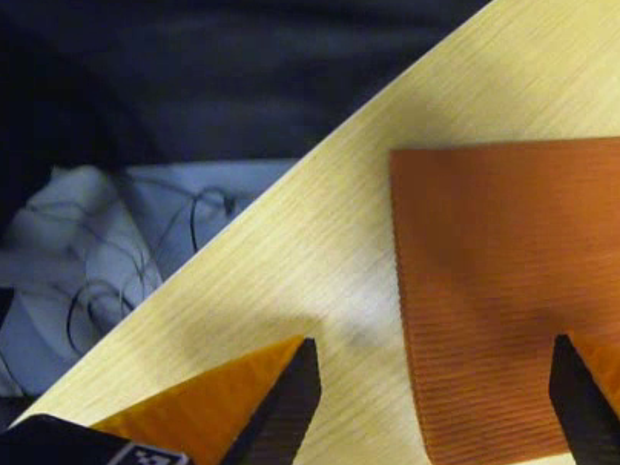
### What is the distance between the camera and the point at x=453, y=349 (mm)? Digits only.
169

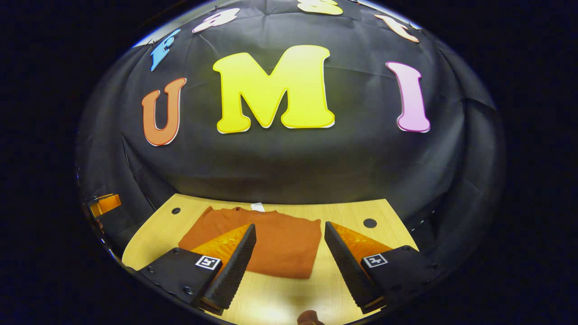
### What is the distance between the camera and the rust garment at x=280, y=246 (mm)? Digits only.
386

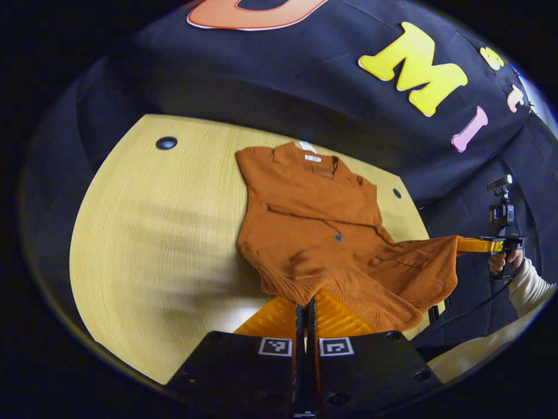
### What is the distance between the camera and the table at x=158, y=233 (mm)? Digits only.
287

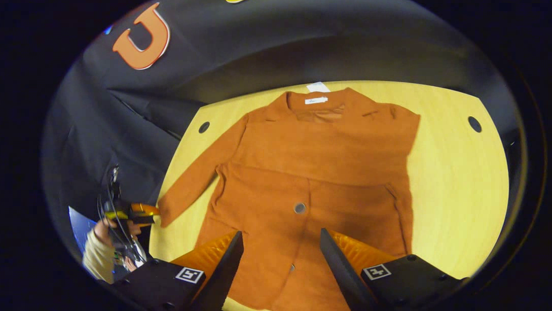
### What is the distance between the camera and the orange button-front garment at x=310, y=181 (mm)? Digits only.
293

